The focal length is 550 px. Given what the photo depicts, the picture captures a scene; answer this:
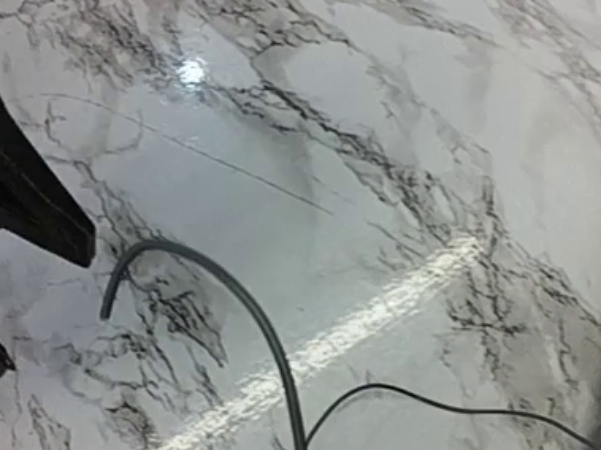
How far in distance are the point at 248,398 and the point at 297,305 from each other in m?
0.05

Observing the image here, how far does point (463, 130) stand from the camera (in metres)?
0.27

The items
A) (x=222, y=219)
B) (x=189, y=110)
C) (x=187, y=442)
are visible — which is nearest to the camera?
(x=187, y=442)

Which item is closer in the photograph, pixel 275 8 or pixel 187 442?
pixel 187 442

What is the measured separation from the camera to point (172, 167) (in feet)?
0.90

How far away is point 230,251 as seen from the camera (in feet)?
0.84

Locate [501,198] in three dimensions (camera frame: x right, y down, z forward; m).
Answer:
(0.099, -0.014, 0.259)

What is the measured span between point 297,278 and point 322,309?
0.062 feet

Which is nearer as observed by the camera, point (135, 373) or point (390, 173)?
point (135, 373)

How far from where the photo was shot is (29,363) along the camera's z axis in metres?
0.24

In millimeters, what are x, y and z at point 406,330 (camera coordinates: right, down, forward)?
(48, 47, 240)

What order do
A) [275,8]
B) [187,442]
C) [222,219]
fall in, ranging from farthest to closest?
1. [275,8]
2. [222,219]
3. [187,442]

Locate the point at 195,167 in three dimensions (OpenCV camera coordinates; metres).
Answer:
(-0.053, -0.029, 0.273)

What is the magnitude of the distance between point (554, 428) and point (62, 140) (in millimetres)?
293

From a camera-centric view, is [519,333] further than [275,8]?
No

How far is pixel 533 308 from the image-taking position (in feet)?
0.79

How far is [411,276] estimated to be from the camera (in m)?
0.25

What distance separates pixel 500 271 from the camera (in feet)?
0.81

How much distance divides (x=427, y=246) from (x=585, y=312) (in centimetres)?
8.6

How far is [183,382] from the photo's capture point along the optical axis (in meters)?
0.24

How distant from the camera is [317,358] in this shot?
23.9 cm

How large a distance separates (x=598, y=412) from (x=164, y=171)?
245 millimetres

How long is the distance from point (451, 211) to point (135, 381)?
0.17 meters
